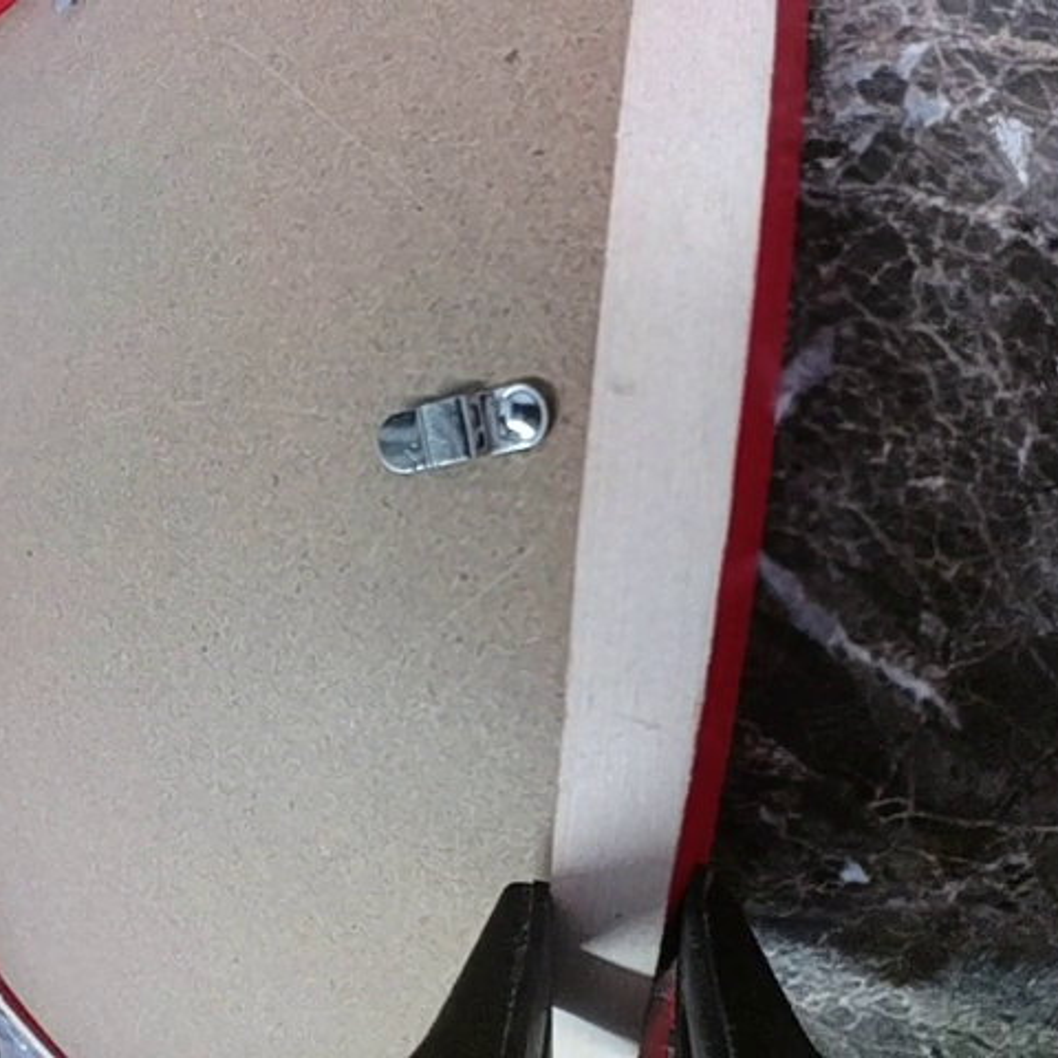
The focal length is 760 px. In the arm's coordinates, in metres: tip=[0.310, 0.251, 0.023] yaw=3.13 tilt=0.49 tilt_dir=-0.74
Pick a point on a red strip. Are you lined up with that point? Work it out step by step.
Red strip: pixel (792, 34)
Spot straight below the gripper: (615, 913)
Gap right in the image ≈ 0.022 m
Gap up in the image ≈ 0.113 m
Image right, in the arm's axes = (cos(yaw), sin(yaw)) = (cos(3.13), sin(3.13)) = (-1.000, 0.012)
Image up, in the arm's axes = (-sin(yaw), cos(yaw)) = (-0.012, -1.000)
Move = gap right × image right + gap up × image up = 0.022 × (-1.000, 0.012) + 0.113 × (-0.012, -1.000) = (-0.023, -0.113) m
Target = tip + move = (0.310, 0.251) + (-0.023, -0.113) = (0.287, 0.138) m
Distance to move = √((-0.023)² + (-0.113)²) = 0.115 m
Lined up (within 0.02 m)? 0.115 ≥ 0.02, so no
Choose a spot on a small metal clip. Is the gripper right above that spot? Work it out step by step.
Small metal clip: pixel (503, 419)
Spot straight below the gripper: (615, 913)
Gap right in the image ≈ -0.014 m
Gap up in the image ≈ 0.065 m
Image right, in the arm's axes = (cos(yaw), sin(yaw)) = (cos(3.13), sin(3.13)) = (-1.000, 0.012)
Image up, in the arm's axes = (-sin(yaw), cos(yaw)) = (-0.012, -1.000)
Move = gap right × image right + gap up × image up = -0.014 × (-1.000, 0.012) + 0.065 × (-0.012, -1.000) = (0.013, -0.065) m
Target = tip + move = (0.310, 0.251) + (0.013, -0.065) = (0.323, 0.186) m
Distance to move = √(0.013² + (-0.065)²) = 0.066 m
Lined up (within 0.02 m)? 0.066 ≥ 0.02, so no
